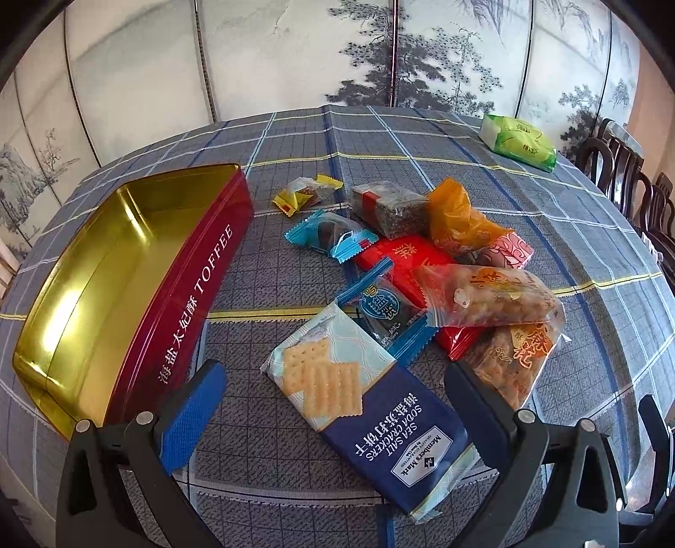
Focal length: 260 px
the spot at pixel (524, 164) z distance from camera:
32.7 centimetres.
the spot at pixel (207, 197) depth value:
22.9 centimetres.
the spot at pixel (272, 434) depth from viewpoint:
11.8 centimetres.
